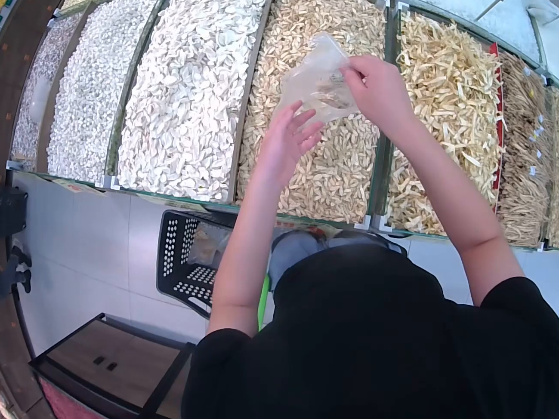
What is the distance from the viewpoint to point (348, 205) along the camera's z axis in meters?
0.680

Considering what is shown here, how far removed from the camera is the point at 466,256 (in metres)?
0.339

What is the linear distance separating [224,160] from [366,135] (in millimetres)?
369

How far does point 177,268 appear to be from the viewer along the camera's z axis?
3.860 feet

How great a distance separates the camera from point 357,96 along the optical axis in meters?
0.336

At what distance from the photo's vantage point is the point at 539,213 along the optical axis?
2.039 ft

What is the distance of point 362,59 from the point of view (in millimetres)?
312

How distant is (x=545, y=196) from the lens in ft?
1.992

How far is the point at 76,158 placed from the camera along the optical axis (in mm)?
680

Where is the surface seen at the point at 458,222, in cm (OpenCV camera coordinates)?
(26.0, 2.0, 32.5)

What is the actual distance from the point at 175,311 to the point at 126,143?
1148mm

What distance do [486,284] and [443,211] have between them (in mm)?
129

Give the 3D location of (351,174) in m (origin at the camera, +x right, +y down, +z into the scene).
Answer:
(0.182, -0.088, 0.657)

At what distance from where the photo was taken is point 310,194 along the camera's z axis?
656mm

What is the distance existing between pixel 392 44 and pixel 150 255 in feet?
5.518

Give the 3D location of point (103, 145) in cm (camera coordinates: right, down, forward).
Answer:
(-56.0, -19.6, 68.5)
